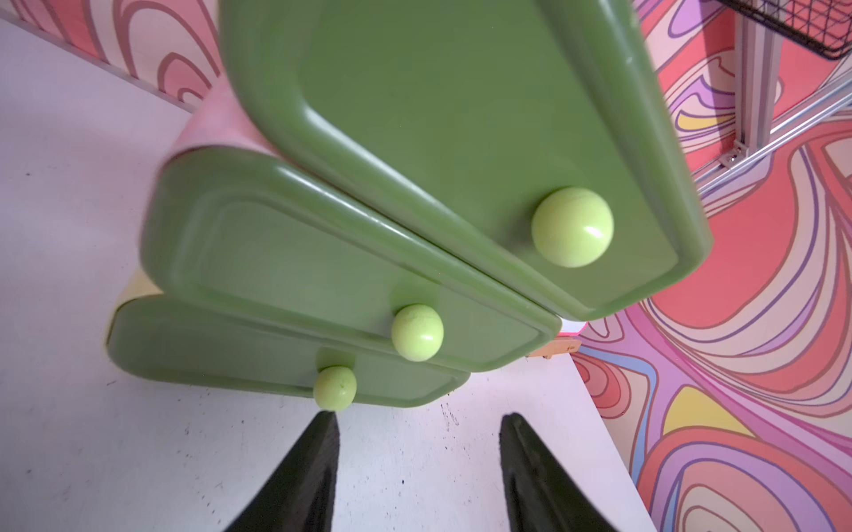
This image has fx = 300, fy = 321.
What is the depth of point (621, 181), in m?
0.094
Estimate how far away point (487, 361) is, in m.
0.199
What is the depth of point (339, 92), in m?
0.063
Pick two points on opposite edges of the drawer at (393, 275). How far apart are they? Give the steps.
True span ≈ 18.1 cm
Opposite edges: (149, 208), (560, 321)
Span in the image = √((560 - 149)² + (321 - 208)²) = 426 px
